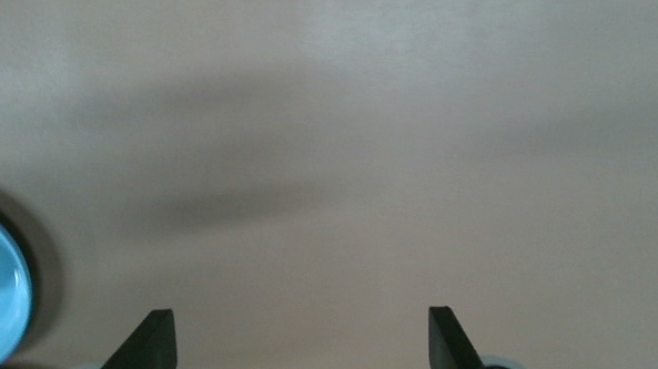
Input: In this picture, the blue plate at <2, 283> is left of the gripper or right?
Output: I'd say left.
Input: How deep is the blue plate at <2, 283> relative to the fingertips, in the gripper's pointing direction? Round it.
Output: 24 cm more.
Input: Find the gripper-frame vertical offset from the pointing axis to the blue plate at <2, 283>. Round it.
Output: You'd move 9 cm down.
